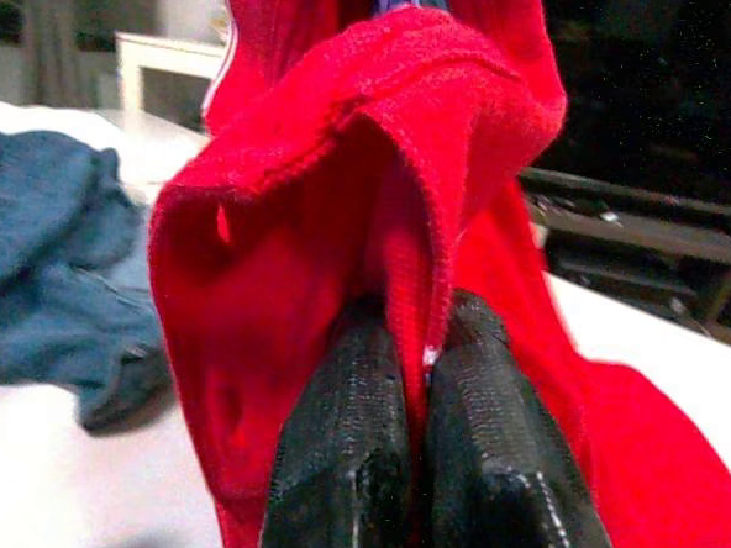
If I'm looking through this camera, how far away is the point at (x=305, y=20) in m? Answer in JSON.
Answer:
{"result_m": 0.130}
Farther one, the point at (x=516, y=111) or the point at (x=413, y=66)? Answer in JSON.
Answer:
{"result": "point at (x=516, y=111)"}
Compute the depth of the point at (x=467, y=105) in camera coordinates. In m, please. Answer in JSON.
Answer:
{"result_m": 0.074}
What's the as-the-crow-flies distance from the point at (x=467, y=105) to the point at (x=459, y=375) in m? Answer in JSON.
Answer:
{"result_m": 0.040}
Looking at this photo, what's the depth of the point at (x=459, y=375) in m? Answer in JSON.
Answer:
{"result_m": 0.065}
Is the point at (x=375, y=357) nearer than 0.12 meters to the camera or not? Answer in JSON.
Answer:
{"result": true}
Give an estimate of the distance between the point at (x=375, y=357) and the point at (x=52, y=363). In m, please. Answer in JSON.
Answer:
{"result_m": 0.356}
